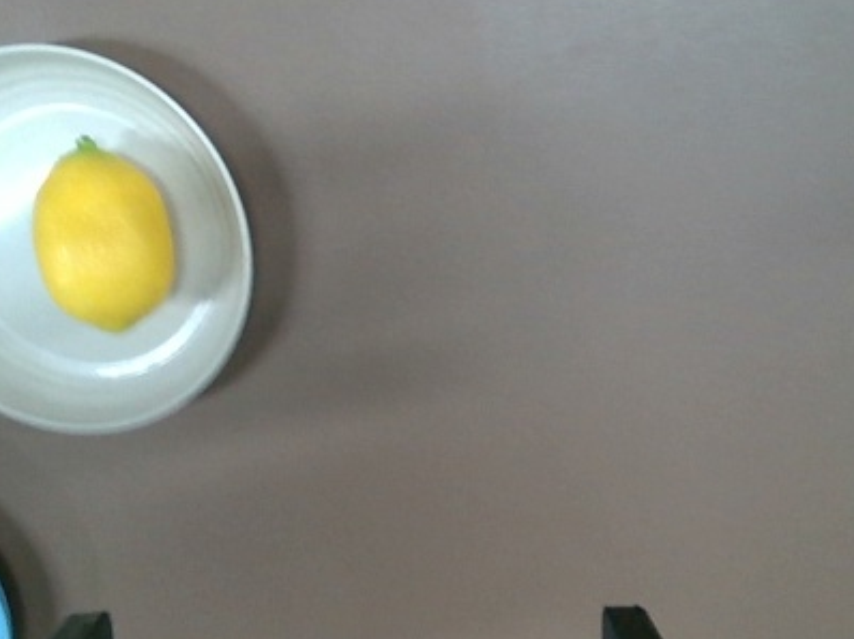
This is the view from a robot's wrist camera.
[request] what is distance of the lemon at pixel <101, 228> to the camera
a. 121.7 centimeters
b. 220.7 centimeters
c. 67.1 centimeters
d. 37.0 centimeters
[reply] d
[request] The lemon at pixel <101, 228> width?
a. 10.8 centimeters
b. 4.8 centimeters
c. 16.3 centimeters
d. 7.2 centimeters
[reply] d
